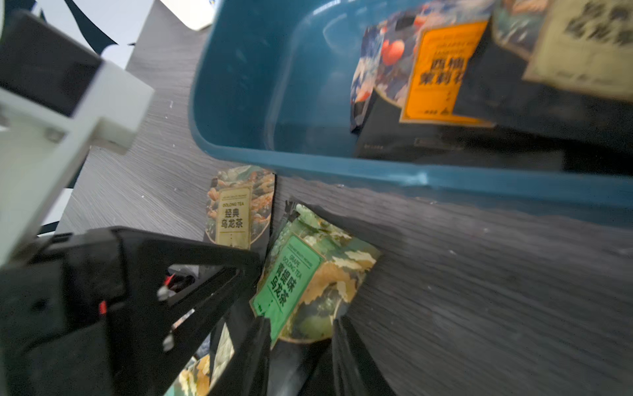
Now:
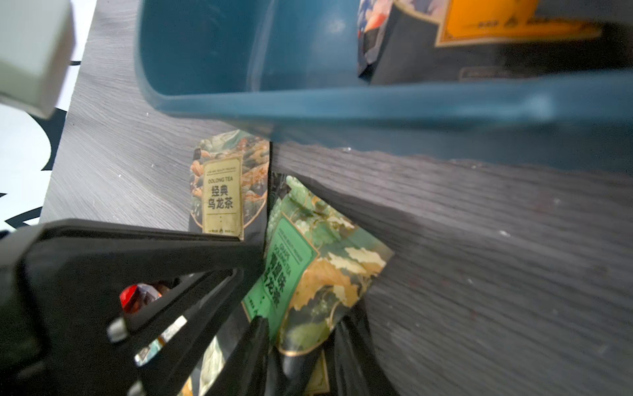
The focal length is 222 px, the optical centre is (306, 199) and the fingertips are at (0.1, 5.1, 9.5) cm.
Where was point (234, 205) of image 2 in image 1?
[243, 225]
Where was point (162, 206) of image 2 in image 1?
[182, 224]
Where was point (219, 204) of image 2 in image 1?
[231, 224]
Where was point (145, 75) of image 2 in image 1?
[197, 129]
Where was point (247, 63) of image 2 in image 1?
[265, 114]
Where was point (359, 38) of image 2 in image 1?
[351, 105]
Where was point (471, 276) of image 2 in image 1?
[430, 284]
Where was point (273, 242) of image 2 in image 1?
[282, 255]
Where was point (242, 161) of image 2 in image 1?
[252, 190]
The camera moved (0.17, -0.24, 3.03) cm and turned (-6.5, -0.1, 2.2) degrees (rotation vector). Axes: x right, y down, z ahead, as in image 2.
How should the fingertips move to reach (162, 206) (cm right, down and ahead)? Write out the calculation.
In image 1: (182, 224)
Lens distortion: small
Corrected for the turn = (182, 224) rotated by (6.5, 0.1, -2.2) degrees = (184, 203)
Shift in x = 184 − 162 = 22 px
Pixels from centre = 184 − 306 = -122 px
Depth = (focal length × move right − pixels from centre × move ahead) ÷ shift = (222 × 0.17 − (-122) × 3.03) ÷ 22 = (37.74 − (-369.66)) ÷ 22 = 407.4 ÷ 22 = 18.5 cm
Right of the camera = (x − centre x) × depth ÷ focal length = (162 − 306) × 18.5 ÷ 222 = -12.0 cm
Down from the camera = (y − centre y) × depth ÷ focal length = (206 − 199) × 18.5 ÷ 222 = 0.6 cm
Offset = (right, down, depth) − fingertips = (-12.0, 0.6, 18.5) − (0.1, 5.1, 9.5) = (-12.1, -4.5, 9.0) cm
Between the fingers? no
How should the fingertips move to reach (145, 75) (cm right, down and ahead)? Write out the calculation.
In image 1: (197, 129)
Lens distortion: small
Corrected for the turn = (197, 129) rotated by (6.5, 0.1, -2.2) degrees = (190, 105)
Shift in x = 190 − 145 = 45 px
Pixels from centre = 190 − 306 = -116 px
Depth = (focal length × move right − pixels from centre × move ahead) ÷ shift = (222 × 0.17 − (-116) × 3.03) ÷ 45 = (37.74 − (-351.48)) ÷ 45 = 389.22 ÷ 45 = 8.6 cm
Right of the camera ≈ -6.3 cm
Down from the camera ≈ -4.5 cm
Offset = (right, down, depth) − fingertips = (-6.3, -4.5, 8.6) − (0.1, 5.1, 9.5) = (-6.4, -9.6, -0.9) cm
Between the fingers? no
